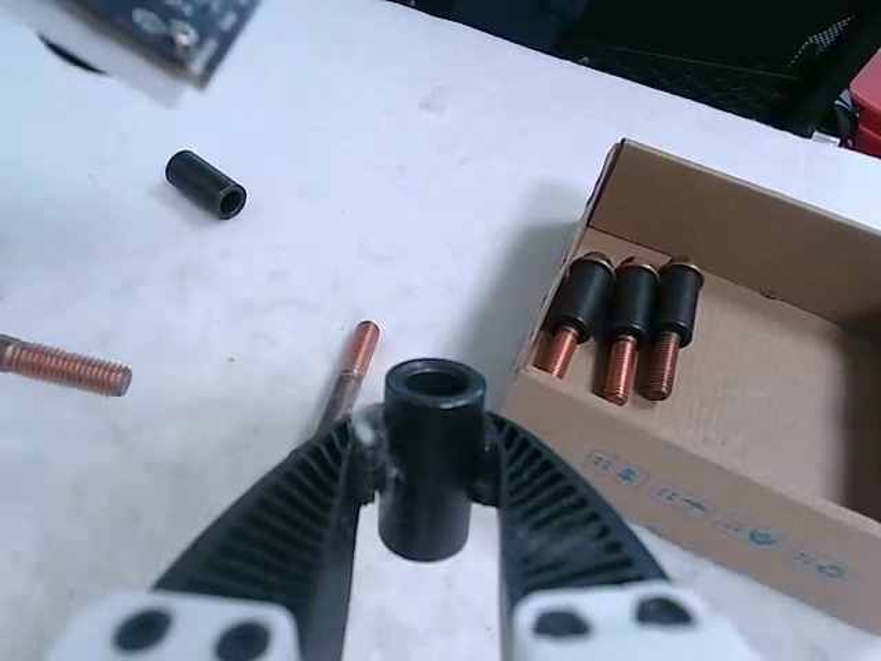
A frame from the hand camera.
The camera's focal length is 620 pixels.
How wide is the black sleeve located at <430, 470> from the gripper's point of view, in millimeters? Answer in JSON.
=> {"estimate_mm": 20}
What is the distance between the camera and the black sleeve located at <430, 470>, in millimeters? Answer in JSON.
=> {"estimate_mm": 119}
